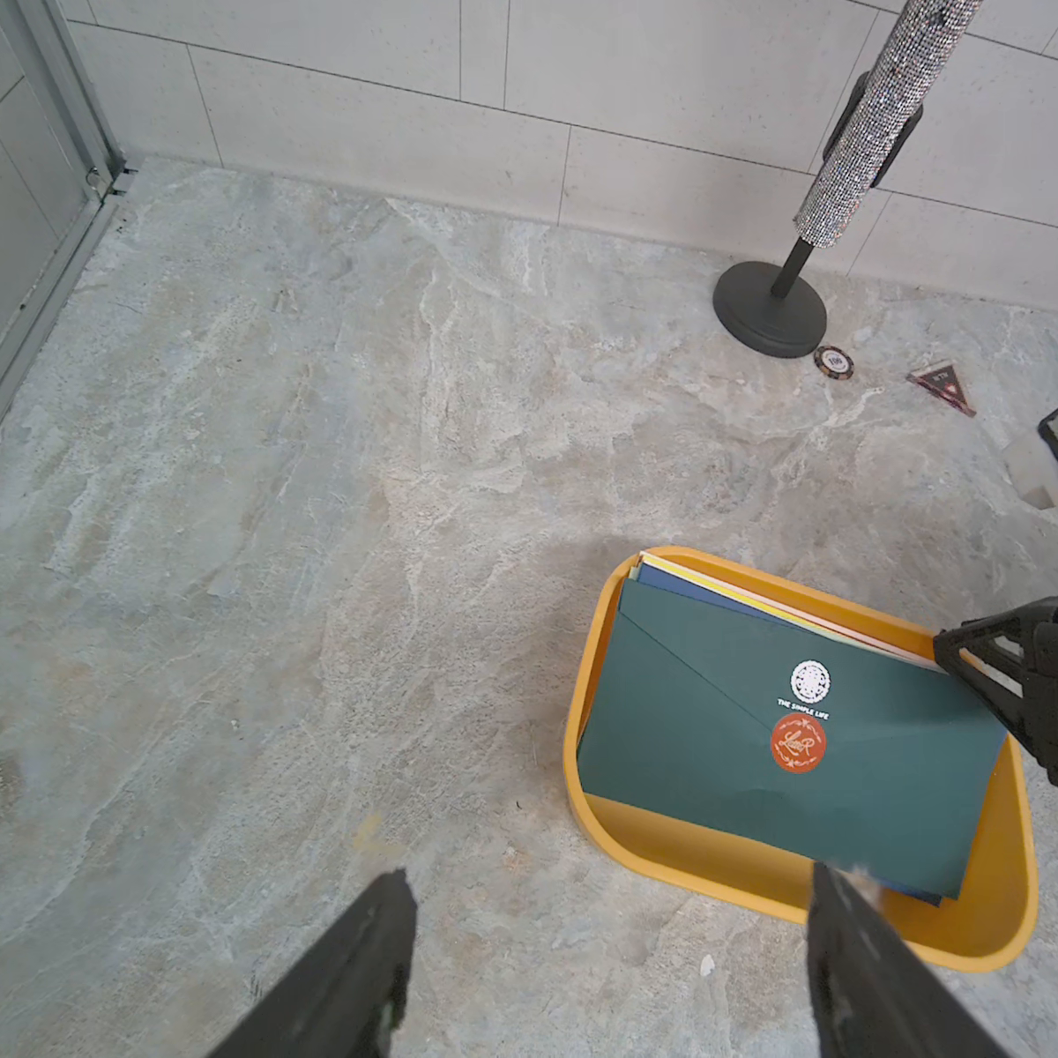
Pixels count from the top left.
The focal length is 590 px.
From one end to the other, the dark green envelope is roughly 20 centimetres.
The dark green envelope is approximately 10 centimetres in width.
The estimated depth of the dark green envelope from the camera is 30 centimetres.
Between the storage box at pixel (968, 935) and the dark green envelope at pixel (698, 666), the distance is 18 centimetres.
